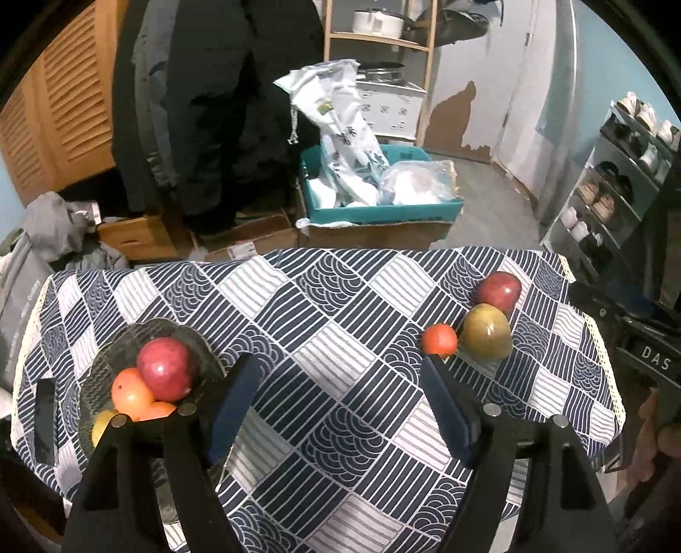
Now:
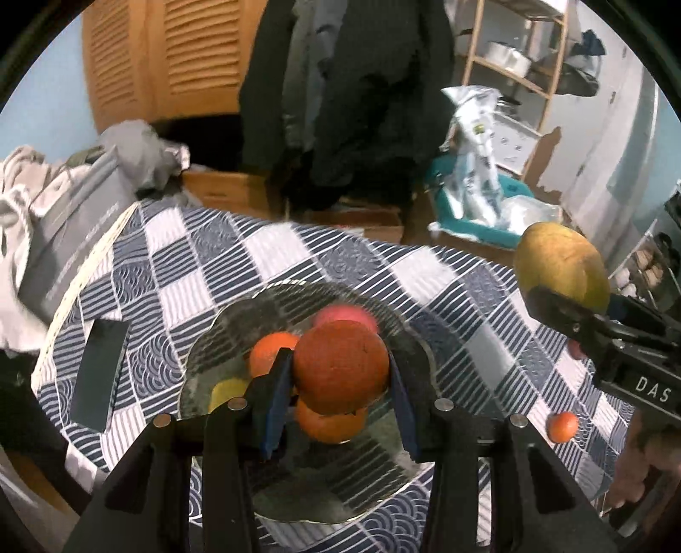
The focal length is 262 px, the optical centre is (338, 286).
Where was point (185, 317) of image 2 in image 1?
[86, 366]
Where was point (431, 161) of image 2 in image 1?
[300, 154]
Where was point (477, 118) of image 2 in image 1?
[321, 97]
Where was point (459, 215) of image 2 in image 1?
[329, 203]
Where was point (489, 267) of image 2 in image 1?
[336, 257]
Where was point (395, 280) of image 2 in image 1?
[224, 299]
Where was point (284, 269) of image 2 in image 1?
[141, 310]
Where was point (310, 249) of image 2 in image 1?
[157, 288]
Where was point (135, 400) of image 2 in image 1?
[68, 438]
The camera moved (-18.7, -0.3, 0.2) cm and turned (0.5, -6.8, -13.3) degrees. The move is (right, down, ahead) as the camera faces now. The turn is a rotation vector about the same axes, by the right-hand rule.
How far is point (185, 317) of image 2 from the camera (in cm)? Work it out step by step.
Match in image 1: (86, 366)
Lens distortion: too large to triangulate
Estimated depth: about 29.1 cm
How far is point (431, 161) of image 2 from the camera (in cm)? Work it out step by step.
Match in image 1: (300, 154)
Lens distortion: too large to triangulate
Estimated depth: about 56.9 cm
